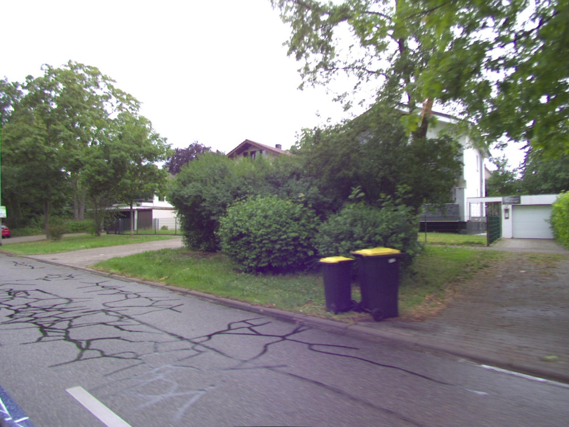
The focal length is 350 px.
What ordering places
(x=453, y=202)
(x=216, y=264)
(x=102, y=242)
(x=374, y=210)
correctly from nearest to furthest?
(x=374, y=210) → (x=453, y=202) → (x=216, y=264) → (x=102, y=242)

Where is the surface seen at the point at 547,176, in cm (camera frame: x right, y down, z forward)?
(3352, -460, 4623)

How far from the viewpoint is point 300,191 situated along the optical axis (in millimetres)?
9394

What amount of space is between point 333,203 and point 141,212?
3366cm

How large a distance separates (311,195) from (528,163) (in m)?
58.1

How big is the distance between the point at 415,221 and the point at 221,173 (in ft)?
22.7

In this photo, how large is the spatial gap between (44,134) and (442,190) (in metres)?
25.4

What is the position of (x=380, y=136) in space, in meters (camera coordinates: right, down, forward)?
(2.48, -1.93, 9.25)

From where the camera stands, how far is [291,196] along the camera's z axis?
968cm

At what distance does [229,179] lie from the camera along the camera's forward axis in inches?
455

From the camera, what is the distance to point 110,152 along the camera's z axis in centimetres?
2272

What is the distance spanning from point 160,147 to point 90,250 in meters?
9.03

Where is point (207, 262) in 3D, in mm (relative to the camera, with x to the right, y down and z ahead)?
(-2423, 1492, 11024)

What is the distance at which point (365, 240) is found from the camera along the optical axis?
754cm

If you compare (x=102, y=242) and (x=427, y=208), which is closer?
(x=427, y=208)

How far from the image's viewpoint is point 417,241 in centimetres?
777

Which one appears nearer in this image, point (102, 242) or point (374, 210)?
point (374, 210)

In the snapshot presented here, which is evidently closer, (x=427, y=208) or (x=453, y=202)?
(x=453, y=202)

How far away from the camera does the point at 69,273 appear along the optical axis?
35.9 ft

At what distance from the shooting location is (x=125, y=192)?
27452 millimetres

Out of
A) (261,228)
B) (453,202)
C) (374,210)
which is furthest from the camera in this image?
(453,202)

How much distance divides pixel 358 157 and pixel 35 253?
17396 millimetres

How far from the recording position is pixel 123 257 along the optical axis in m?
14.7
